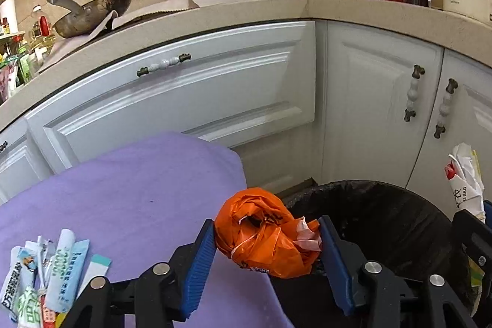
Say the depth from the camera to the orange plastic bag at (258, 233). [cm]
Roughly 10.4 centimetres.
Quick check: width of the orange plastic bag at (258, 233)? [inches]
1.4 inches
